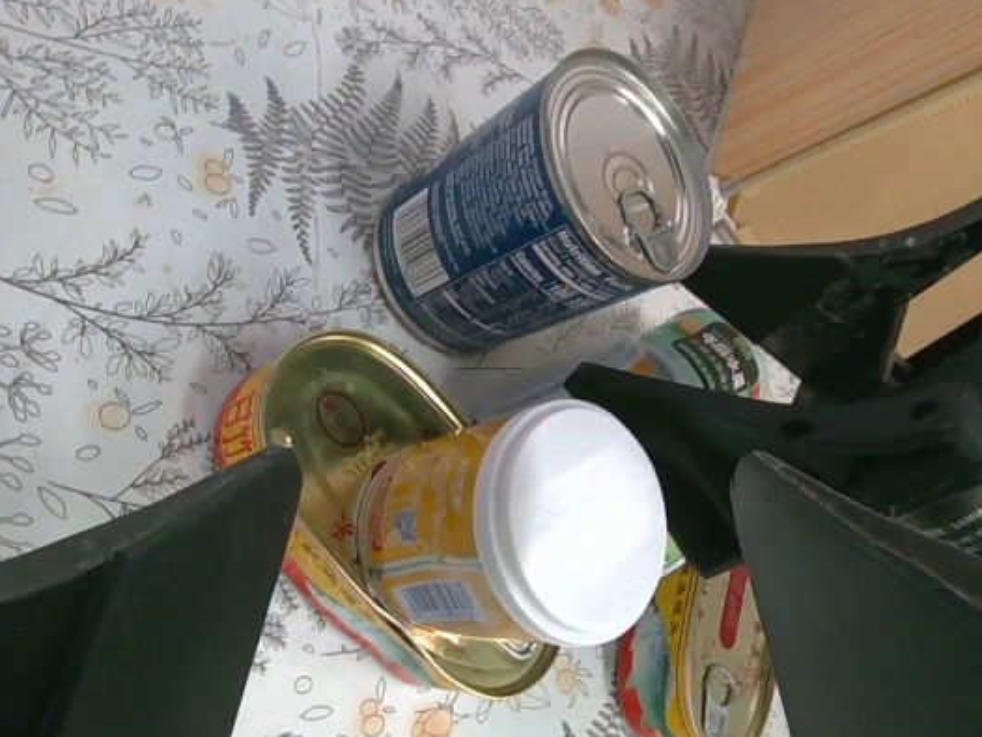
1. Would the large blue-labelled can at [572, 208] require a move to the left to line up with the stationary gripper?
Yes.
2. If the fingertips moved straight toward the small pale-lidded yellow can at [514, 527] and could travel 6cm, would they fall short of it?
No.
3. Name the object, the white lid or the gold oval tin at [340, 400], that is farther from the gripper's fingertips.
The gold oval tin.
4. If the gold oval tin at [340, 400] were slid to the large blue-labelled can at [572, 208], which way would it move in the image, down or up?
Up.
